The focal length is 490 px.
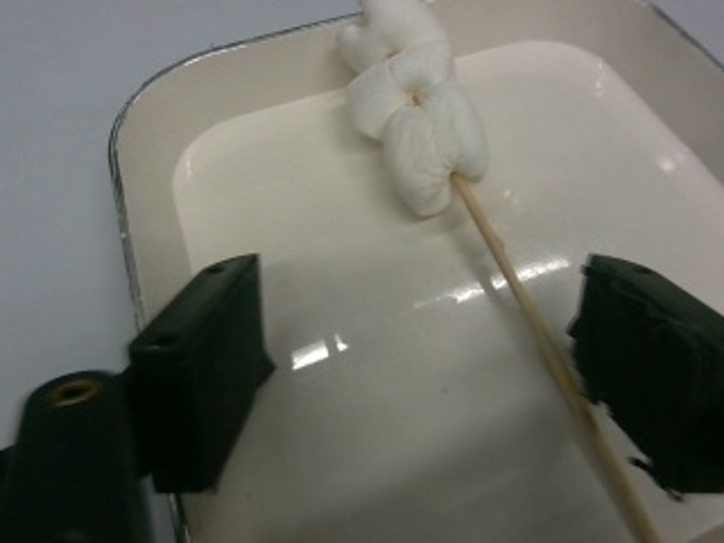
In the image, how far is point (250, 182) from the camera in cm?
13.2

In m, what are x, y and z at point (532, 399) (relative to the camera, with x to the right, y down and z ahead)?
(0.036, 0.027, 0.102)

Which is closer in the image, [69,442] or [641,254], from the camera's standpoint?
[69,442]

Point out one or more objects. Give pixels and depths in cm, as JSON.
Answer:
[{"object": "shallow cream rectangular tray", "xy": [150, 145], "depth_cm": 12.6}]

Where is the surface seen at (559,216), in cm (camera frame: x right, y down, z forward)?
(5.1, -1.4, 12.4)

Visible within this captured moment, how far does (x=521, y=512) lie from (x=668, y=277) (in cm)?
6.6

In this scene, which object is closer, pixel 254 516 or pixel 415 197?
pixel 254 516

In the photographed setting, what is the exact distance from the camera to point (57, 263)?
124 mm

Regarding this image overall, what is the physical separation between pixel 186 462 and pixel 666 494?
8.8cm

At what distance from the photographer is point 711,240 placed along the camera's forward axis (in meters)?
0.118

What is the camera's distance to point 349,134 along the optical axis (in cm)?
13.9

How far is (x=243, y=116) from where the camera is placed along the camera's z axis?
142 millimetres

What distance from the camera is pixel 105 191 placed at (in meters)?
0.135

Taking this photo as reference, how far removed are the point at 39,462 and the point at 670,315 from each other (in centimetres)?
8.0

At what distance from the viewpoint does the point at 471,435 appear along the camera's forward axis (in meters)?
0.099

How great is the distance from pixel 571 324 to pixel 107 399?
0.092 m

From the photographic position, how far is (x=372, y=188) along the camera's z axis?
130 mm

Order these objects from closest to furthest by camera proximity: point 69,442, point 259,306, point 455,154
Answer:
point 69,442 → point 259,306 → point 455,154
